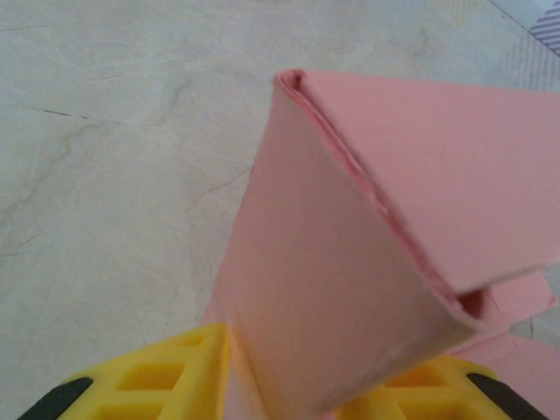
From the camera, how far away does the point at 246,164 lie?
0.563 ft

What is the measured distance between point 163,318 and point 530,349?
175mm

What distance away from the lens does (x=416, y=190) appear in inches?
1.76

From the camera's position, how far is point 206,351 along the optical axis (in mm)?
74

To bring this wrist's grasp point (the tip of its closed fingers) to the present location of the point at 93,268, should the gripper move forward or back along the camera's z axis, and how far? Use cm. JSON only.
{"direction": "forward", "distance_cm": 2.9}

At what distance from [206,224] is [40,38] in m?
0.130

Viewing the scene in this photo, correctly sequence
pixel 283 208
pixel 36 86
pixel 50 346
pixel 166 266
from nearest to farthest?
1. pixel 283 208
2. pixel 50 346
3. pixel 166 266
4. pixel 36 86

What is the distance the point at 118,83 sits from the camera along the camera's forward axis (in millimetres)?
172

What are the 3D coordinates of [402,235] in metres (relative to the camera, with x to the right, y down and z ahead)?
(0.015, 0.003, 0.039)

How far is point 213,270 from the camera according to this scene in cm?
13.7

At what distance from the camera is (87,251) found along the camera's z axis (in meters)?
0.124

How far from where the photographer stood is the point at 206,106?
0.185 m

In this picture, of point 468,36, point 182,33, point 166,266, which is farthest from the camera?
point 468,36

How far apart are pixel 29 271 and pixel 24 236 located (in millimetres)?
14

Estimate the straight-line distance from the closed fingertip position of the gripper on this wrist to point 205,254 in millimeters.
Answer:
58

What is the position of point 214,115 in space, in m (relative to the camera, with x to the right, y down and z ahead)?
(-0.032, -0.051, 0.182)

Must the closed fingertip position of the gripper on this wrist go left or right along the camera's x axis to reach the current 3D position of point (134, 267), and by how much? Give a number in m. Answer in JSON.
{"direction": "left", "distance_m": 0.053}

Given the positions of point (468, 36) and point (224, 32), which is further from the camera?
point (468, 36)

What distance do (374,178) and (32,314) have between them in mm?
117

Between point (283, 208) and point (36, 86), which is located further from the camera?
point (36, 86)

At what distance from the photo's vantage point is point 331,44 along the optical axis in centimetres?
26.7

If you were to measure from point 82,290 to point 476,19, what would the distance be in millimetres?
521

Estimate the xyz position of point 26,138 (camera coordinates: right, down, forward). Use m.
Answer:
(-0.102, -0.030, 0.140)

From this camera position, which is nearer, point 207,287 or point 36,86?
point 207,287

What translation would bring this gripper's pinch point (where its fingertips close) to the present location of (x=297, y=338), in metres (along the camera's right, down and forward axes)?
(0.003, -0.012, -0.031)

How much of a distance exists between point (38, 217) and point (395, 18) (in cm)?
35.5

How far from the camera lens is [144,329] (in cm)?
11.7
